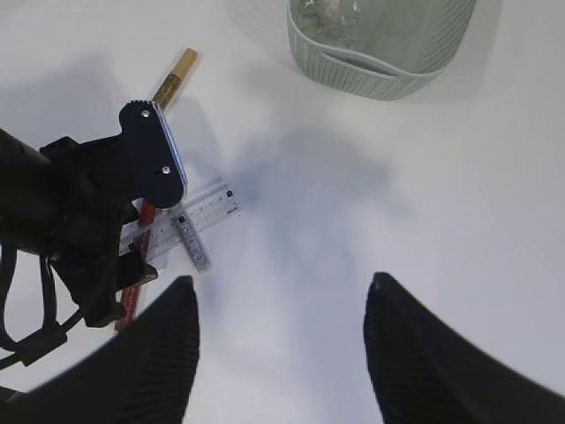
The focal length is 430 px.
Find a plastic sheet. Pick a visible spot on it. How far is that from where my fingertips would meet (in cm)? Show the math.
Where the fingertips would meet: at (280, 286), depth ≈ 12.1 cm
Plastic sheet: at (331, 13), depth ≈ 42.5 cm
Forward = object depth − fingertip depth = 42.5 − 12.1 = 30.4 cm
Right of the fingertips ≈ 4.7 cm
Down from the fingertips ≈ -20.3 cm
Straight-line distance = √(forward² + right² + down²) = √(30.4² + 4.7² + (-20.3)²) = 36.9 cm
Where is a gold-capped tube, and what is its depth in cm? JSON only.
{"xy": [175, 74], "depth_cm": 42.8}
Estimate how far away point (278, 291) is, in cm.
40.7
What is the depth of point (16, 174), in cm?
22.9
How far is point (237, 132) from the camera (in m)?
0.433
